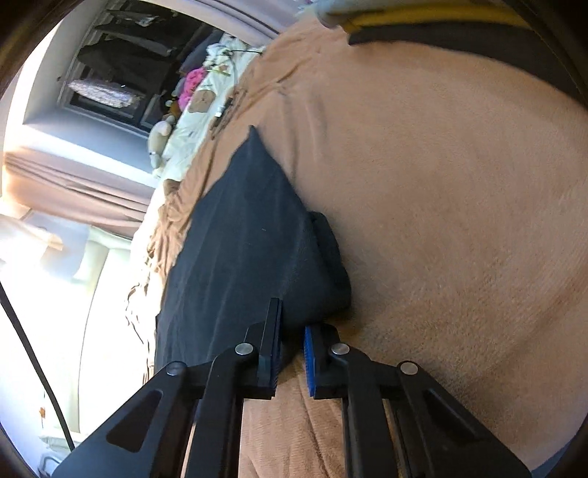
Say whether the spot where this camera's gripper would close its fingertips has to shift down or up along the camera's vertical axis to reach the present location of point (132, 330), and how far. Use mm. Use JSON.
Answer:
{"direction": "down", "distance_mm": 345}

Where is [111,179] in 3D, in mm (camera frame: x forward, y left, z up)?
(1418, 1406, 556)

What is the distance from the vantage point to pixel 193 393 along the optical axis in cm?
6.6

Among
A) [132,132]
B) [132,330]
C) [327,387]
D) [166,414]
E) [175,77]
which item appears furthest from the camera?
[132,132]

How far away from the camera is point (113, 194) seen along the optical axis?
1.425 m

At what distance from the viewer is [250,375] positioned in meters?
0.074

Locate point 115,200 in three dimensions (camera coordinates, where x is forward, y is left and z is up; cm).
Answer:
(147.7, 137.9, 38.7)

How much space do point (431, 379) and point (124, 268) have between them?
81.27 inches

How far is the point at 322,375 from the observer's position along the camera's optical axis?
74 millimetres

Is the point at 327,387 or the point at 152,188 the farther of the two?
the point at 152,188

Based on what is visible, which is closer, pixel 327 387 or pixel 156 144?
pixel 327 387

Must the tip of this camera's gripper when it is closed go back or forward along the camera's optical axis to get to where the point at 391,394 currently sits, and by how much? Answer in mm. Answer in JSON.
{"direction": "back", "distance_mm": 63}

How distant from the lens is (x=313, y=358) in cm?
8.4

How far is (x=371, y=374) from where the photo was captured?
68mm

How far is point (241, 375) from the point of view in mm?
72

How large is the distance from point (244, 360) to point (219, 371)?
0.011 metres

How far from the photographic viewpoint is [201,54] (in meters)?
1.209

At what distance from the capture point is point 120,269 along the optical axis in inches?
60.73

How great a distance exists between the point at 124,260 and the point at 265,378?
207.9 cm

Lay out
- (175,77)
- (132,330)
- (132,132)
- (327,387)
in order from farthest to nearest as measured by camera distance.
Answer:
(132,132) → (175,77) → (132,330) → (327,387)

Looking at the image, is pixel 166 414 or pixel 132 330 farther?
pixel 132 330

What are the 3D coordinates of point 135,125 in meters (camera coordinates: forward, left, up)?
(1.945, 1.724, 1.377)

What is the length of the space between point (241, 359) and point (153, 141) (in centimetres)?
189.8

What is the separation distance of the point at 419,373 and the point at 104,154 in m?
2.102

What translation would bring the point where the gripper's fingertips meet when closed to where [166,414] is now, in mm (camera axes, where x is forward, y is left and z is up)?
(-81, 36, -10)

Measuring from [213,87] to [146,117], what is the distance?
1.255m

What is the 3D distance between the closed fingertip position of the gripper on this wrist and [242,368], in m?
0.058
